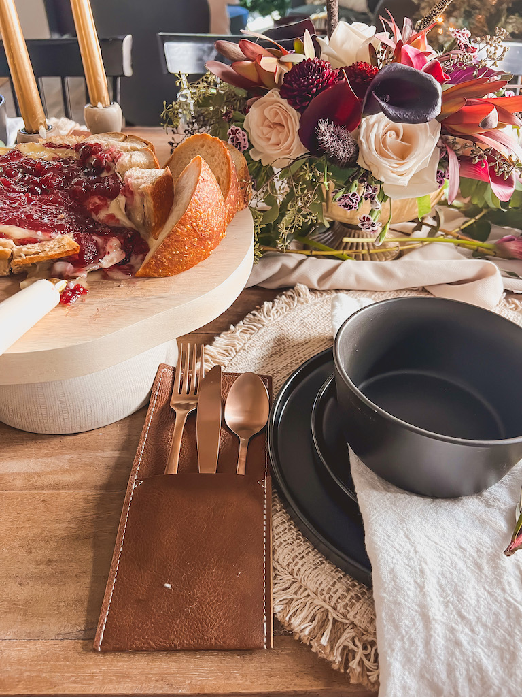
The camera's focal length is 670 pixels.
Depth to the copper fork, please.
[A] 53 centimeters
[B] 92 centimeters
[A] 53 centimeters
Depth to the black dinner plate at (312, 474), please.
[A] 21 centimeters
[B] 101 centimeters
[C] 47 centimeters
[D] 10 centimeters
[C] 47 centimeters
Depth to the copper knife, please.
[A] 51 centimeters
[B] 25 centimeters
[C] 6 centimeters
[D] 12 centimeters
[A] 51 centimeters
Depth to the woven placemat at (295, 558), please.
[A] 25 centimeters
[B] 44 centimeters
[B] 44 centimeters
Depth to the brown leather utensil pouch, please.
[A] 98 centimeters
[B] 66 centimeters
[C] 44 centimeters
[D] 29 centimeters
[C] 44 centimeters
